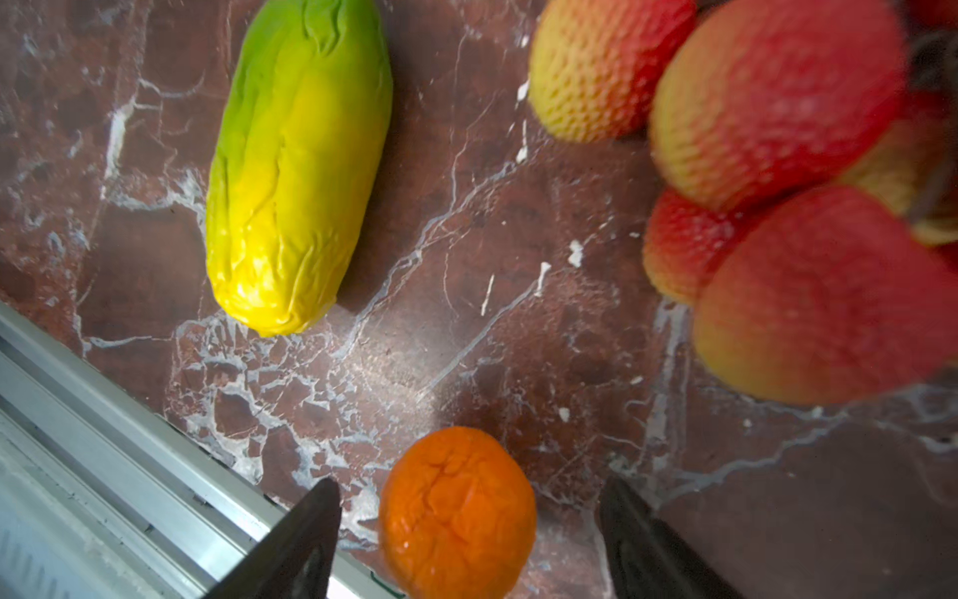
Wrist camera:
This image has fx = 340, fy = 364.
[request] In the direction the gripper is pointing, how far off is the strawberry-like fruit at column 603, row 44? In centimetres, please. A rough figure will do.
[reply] About 2 centimetres
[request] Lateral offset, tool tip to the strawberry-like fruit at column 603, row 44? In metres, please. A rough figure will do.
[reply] Right by 0.03 metres
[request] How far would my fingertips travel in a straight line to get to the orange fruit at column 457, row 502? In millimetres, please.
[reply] About 5 millimetres
